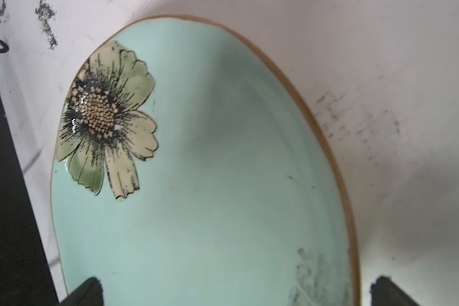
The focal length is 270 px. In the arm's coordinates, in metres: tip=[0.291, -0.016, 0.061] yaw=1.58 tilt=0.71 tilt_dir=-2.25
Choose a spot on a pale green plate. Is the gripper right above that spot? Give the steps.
Pale green plate: at (213, 236)
Where the gripper would land: (278, 250)
Gap right in the image ≈ -0.038 m
Gap up in the image ≈ -0.002 m
Image right, in the arm's axes = (cos(yaw), sin(yaw)) = (cos(1.58), sin(1.58)) = (-0.009, 1.000)
Image up, in the arm's axes = (-sin(yaw), cos(yaw)) = (-1.000, -0.009)
Move = gap right · image right + gap up · image up = -0.038 · (-0.009, 1.000) + (-0.002) · (-1.000, -0.009) = (0.002, -0.038) m
Goal = tip + move = (0.291, -0.016) + (0.002, -0.038) = (0.293, -0.054) m
Distance to move = √(0.002² + (-0.038)²) = 0.038 m
Lined up (within 0.02 m)? 0.038 ≥ 0.02, so no
